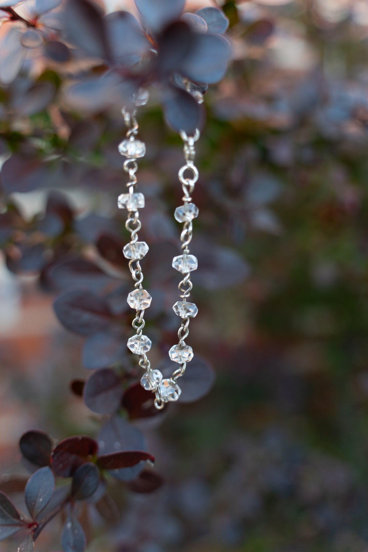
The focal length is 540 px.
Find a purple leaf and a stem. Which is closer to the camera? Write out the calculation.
Purple leaf: pixel (79, 275), depth ≈ 16.2 cm
Stem: pixel (50, 517), depth ≈ 12.3 cm
Depths: 12.3 < 16.2
Closer: stem
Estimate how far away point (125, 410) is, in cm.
14.0
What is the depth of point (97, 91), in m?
0.11
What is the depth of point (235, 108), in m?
0.19
